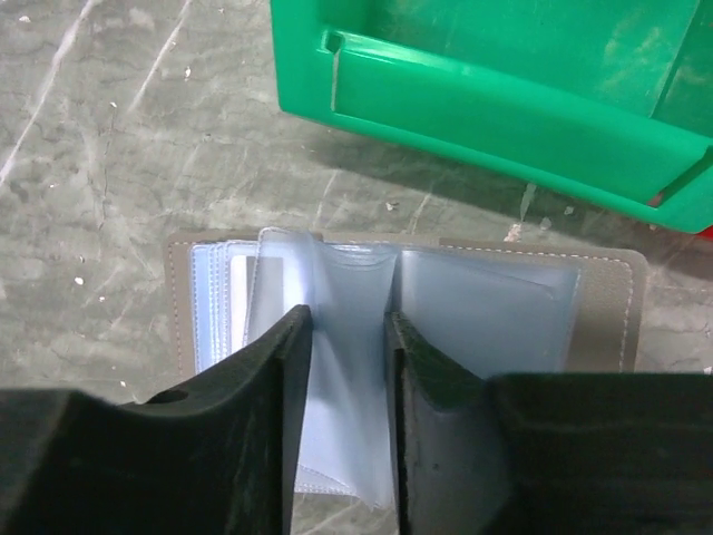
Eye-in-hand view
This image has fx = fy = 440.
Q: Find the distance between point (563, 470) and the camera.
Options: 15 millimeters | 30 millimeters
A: 30 millimeters
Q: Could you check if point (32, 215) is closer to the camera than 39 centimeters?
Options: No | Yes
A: Yes
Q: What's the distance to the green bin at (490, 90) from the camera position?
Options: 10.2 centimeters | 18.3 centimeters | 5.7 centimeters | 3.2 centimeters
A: 10.2 centimeters
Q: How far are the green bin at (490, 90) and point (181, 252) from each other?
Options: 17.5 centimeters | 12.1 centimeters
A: 12.1 centimeters
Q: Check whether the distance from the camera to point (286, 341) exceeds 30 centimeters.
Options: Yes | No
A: No
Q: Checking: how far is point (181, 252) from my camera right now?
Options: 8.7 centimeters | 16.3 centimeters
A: 16.3 centimeters
